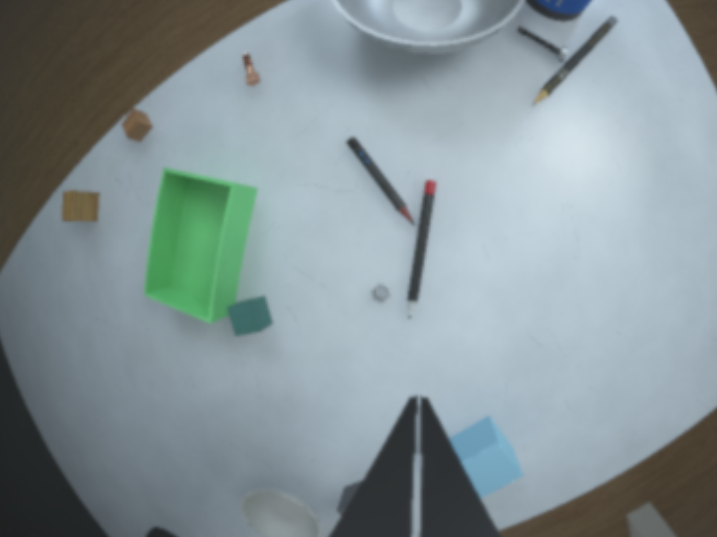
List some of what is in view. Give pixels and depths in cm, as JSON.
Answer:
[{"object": "tray", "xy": [197, 241], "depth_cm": 30.8}, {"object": "pen", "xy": [421, 245], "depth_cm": 26.6}, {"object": "cube", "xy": [249, 316], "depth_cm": 28.0}, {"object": "block", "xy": [486, 456], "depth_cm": 23.8}, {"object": "bolt", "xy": [546, 44], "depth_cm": 22.7}]

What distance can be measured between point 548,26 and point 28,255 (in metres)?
0.710

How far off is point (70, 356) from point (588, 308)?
61.5 cm

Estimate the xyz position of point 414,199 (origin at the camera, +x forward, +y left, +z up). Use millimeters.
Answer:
(272, -44, 54)

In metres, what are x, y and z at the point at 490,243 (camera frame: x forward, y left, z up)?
(0.265, -0.103, 0.020)

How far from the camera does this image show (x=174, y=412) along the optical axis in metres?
0.342

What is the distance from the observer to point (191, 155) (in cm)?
30.5

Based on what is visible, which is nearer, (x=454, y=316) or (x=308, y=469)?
(x=454, y=316)

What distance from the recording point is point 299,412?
12.26 inches

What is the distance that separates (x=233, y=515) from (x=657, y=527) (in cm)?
160.9

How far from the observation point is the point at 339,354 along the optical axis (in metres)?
0.297

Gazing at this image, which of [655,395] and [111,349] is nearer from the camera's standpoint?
[655,395]

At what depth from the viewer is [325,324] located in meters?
0.297

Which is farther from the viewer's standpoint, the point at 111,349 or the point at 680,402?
the point at 111,349

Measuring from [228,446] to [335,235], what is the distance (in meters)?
0.252

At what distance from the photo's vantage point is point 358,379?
0.297 m

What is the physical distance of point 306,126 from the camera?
0.282 m

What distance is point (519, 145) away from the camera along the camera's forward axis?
0.252 meters
